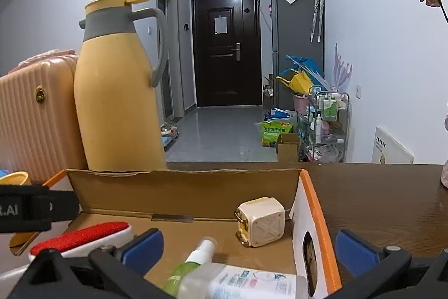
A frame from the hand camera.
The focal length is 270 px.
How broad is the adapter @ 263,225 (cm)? Approx. 5.4 cm.
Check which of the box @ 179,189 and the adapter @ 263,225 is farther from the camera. The box.
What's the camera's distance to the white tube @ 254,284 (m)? Approx. 0.162 m.
